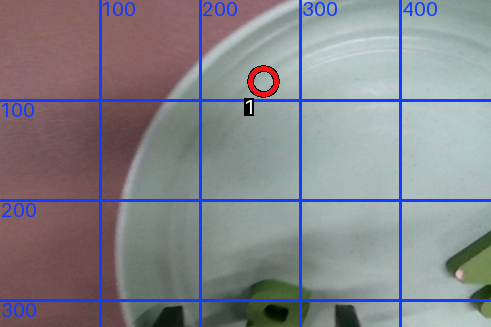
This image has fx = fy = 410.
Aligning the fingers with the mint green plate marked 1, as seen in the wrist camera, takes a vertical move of 95 millimetres up.
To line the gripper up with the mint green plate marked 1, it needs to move 3 millimetres right.
